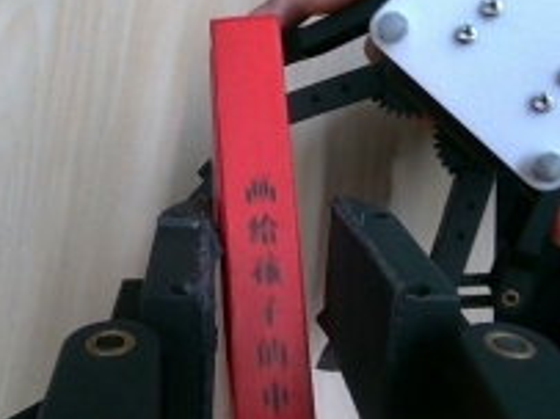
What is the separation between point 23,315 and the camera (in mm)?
239

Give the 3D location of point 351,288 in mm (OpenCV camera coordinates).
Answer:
(11, 12, 94)

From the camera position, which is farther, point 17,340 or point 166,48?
point 166,48

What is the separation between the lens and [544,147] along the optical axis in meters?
0.143

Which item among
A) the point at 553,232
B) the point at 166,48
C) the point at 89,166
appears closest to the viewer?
the point at 553,232

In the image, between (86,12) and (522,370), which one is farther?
(86,12)

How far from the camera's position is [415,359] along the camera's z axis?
7.9 cm

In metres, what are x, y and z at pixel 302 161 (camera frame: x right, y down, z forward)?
(0.009, -0.023, 0.283)

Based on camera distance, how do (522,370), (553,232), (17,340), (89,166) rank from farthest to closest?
(89,166), (17,340), (553,232), (522,370)

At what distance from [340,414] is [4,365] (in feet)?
0.463

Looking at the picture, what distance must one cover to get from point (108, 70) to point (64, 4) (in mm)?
41

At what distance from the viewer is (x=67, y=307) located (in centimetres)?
24.4

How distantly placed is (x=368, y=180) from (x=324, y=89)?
0.315 feet

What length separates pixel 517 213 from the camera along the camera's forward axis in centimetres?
19.2

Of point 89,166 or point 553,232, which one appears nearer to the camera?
point 553,232

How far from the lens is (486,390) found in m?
0.066

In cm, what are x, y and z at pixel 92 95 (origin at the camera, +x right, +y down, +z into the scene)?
(-8.7, -5.3, 26.9)

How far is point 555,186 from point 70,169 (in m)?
0.194

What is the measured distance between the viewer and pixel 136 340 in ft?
0.229

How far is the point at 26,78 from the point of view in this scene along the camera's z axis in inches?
10.42

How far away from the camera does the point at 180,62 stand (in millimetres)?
283

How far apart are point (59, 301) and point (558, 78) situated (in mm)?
198
